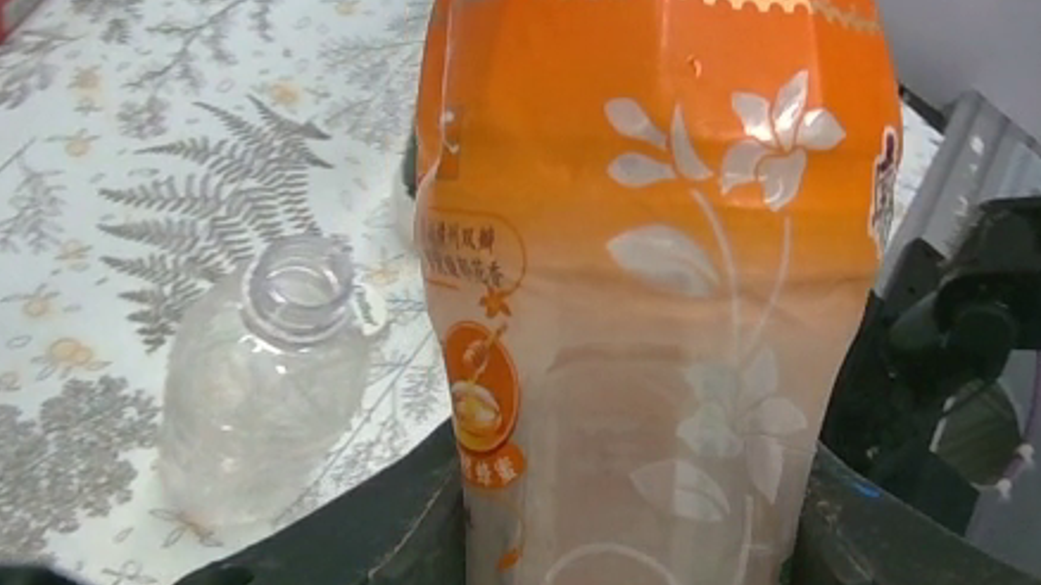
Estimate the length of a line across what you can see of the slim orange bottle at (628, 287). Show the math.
Actual size ≈ 4.3 cm
Endpoints: (428, 287), (866, 287)
Size in the image = 866 − 428 = 438 px
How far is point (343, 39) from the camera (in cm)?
55.5
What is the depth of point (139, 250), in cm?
45.1
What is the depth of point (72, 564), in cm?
38.4
